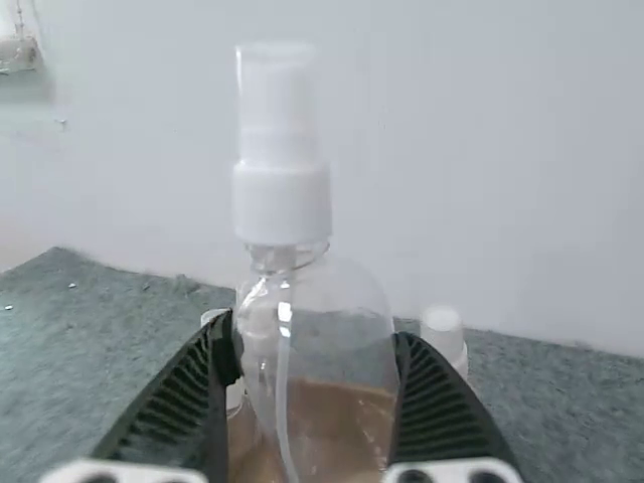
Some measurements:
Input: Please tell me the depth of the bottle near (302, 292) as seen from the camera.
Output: 11.2 cm.
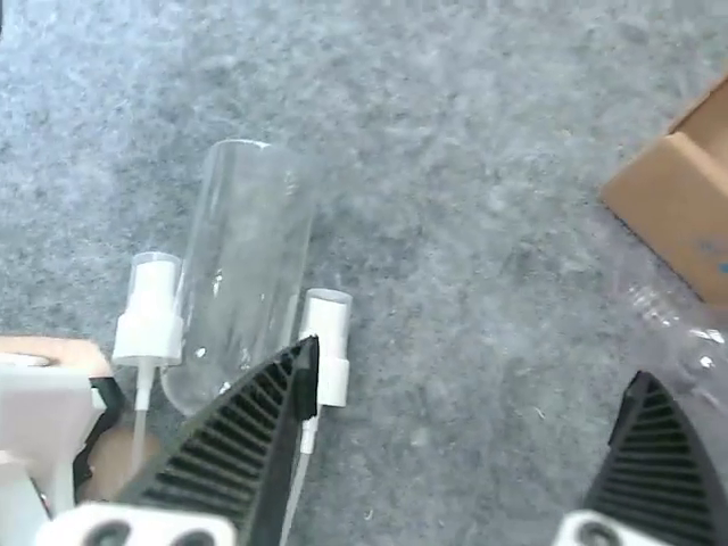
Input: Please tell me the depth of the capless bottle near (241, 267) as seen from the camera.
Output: 21.5 cm.
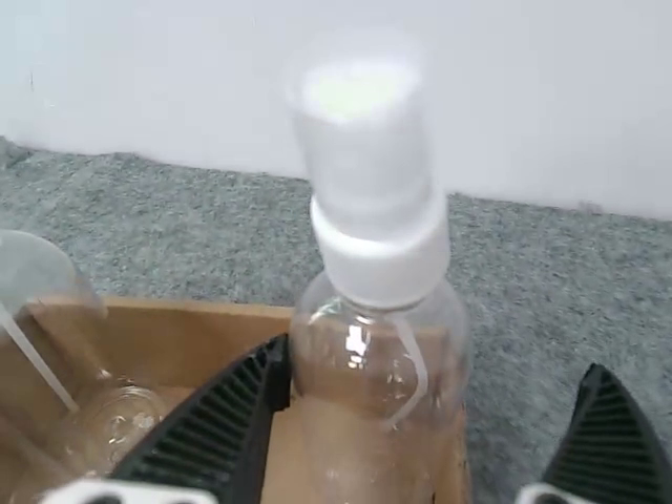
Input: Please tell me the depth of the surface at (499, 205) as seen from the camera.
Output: 27.9 cm.
